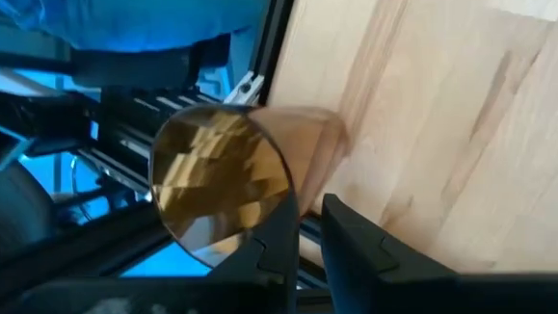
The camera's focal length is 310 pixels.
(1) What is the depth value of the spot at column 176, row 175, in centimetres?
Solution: 19.3 cm
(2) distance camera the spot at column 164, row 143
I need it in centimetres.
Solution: 17.8 cm
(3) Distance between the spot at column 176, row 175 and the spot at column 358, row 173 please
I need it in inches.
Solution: 6.5 in
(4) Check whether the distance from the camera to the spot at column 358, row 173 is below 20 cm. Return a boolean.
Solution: false
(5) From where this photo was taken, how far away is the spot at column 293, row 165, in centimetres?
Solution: 14.1 cm
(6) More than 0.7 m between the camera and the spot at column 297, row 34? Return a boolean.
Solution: false
